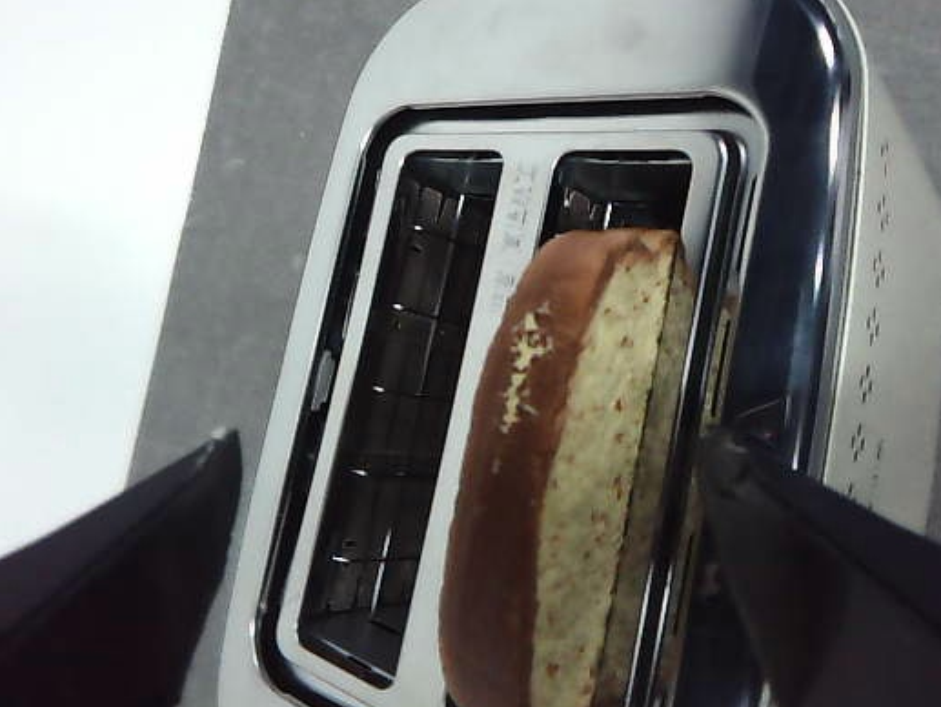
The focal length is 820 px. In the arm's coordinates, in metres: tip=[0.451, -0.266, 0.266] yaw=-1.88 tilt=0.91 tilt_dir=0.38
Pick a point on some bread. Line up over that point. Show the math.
Bread: pixel (561, 398)
Going straight down, the gripper lands at: (548, 464)
Gap right in the picture ≈ 0.003 m
Gap up in the picture ≈ 0.011 m
Picture right, in the arm's axes = (cos(yaw), sin(yaw)) = (cos(-1.88), sin(-1.88)) = (-0.304, -0.953)
Picture up, in the arm's axes = (-sin(yaw), cos(yaw)) = (0.953, -0.304)
Move = gap right × picture right + gap up × picture up = 0.003 × (-0.304, -0.953) + 0.011 × (0.953, -0.304) = (0.010, -0.006) m
Target = tip + move = (0.451, -0.266) + (0.010, -0.006) = (0.461, -0.272) m
Distance to move = √(0.010² + (-0.006)²) = 0.012 m
Lined up to begin with (within 0.02 m)? 0.012 < 0.02, so yes
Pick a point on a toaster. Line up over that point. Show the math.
Toaster: pixel (683, 86)
Going straight down, the gripper lands at: (548, 464)
Gap right in the picture ≈ 0.015 m
Gap up in the picture ≈ 0.089 m
Picture right, in the arm's axes = (cos(yaw), sin(yaw)) = (cos(-1.88), sin(-1.88)) = (-0.304, -0.953)
Picture up, in the arm's axes = (-sin(yaw), cos(yaw)) = (0.953, -0.304)
Move = gap right × picture right + gap up × picture up = 0.015 × (-0.304, -0.953) + 0.089 × (0.953, -0.304) = (0.080, -0.041) m
Target = tip + move = (0.451, -0.266) + (0.080, -0.041) = (0.531, -0.307) m
Distance to move = √(0.080² + (-0.041)²) = 0.090 m
Lined up to begin with (within 0.02 m)? 0.090 ≥ 0.02, so no
